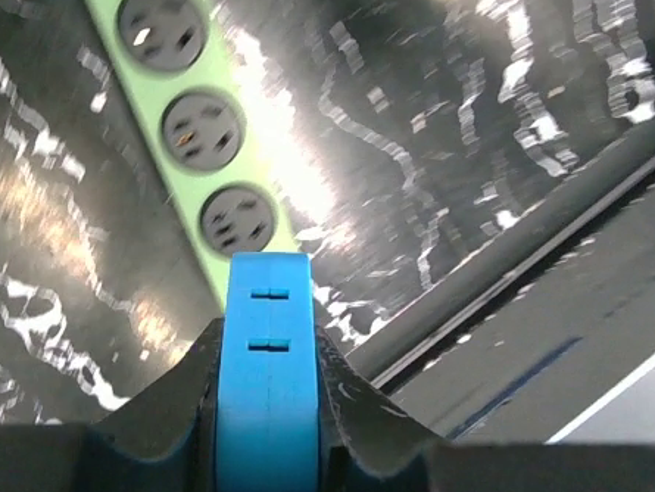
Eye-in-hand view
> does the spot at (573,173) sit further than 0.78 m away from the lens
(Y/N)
N
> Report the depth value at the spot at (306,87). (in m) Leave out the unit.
0.287
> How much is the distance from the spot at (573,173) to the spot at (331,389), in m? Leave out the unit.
0.312
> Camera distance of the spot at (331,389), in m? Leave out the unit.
0.093
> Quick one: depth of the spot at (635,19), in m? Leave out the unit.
0.339
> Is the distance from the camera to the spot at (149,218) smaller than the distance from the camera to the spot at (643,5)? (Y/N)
Y
